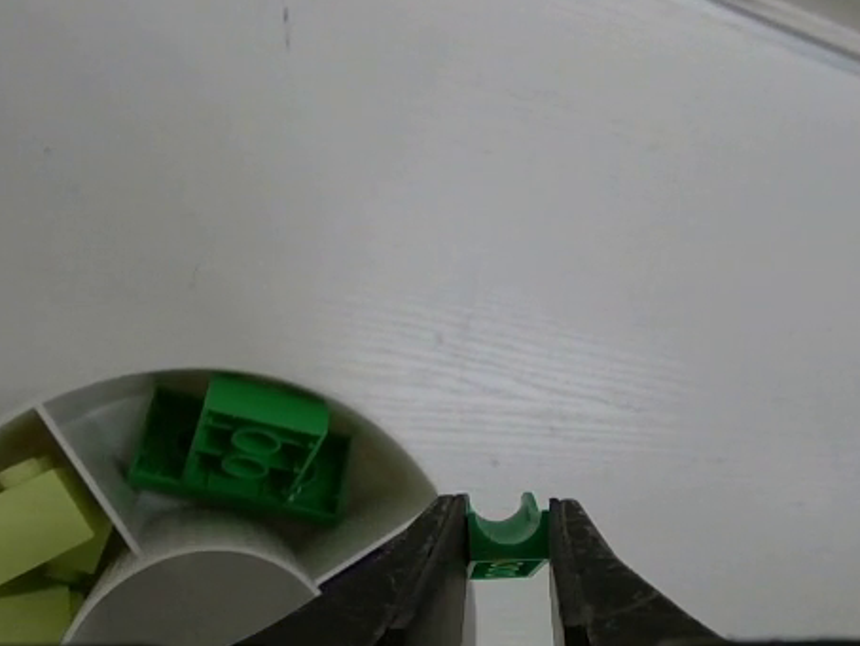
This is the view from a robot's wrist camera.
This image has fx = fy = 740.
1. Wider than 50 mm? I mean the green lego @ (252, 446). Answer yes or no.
Yes.
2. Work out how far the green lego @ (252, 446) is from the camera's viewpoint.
~8.1 in.
